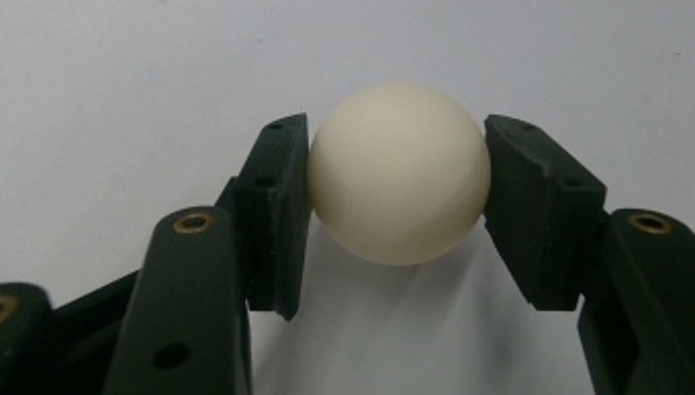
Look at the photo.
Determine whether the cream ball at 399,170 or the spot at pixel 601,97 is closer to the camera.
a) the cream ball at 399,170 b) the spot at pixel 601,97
a) the cream ball at 399,170
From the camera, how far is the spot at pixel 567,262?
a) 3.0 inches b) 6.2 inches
a) 3.0 inches
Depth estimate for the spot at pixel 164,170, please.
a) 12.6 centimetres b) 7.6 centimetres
a) 12.6 centimetres
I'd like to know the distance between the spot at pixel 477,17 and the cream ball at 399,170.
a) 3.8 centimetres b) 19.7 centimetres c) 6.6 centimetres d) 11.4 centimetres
d) 11.4 centimetres
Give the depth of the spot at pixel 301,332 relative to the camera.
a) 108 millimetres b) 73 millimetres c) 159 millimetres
a) 108 millimetres
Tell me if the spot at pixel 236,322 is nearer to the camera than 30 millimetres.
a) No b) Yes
a) No
